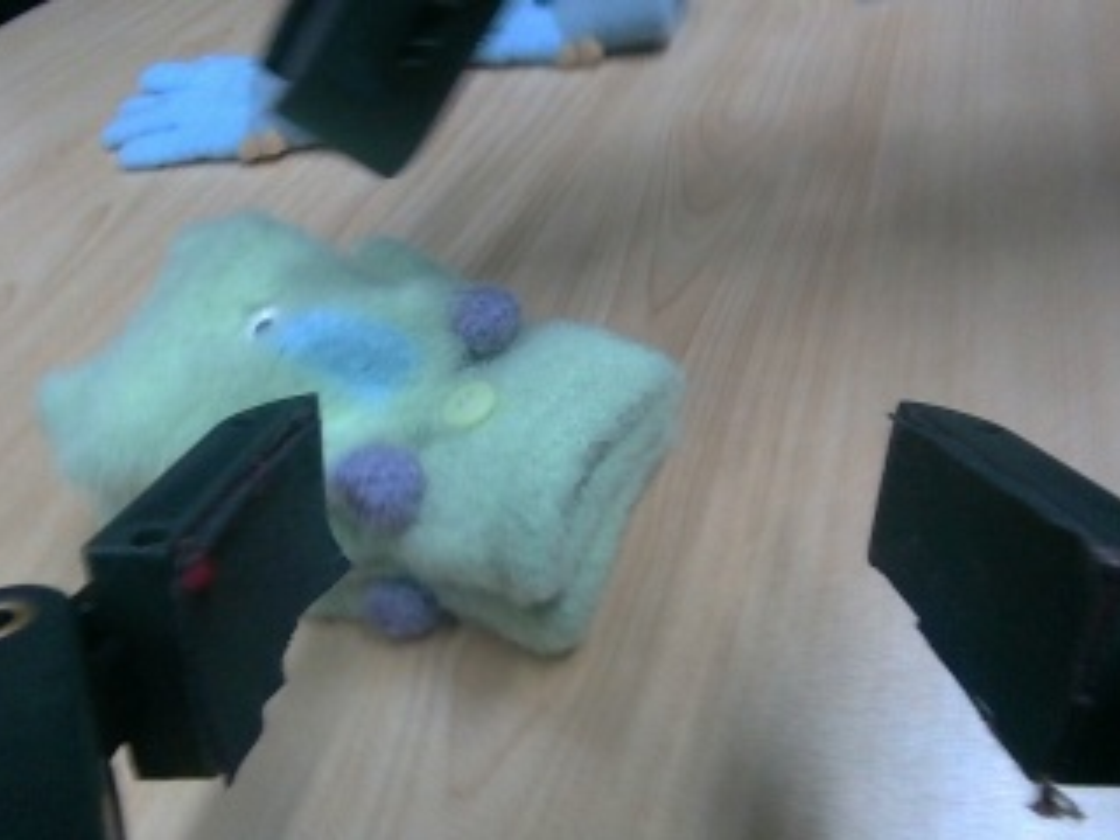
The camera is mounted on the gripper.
The breadth of the small purple pompom located at x=488, y=309 is about 0.5 inches.
The camera sees the small purple pompom located at x=488, y=309 at a depth of 5.8 inches.
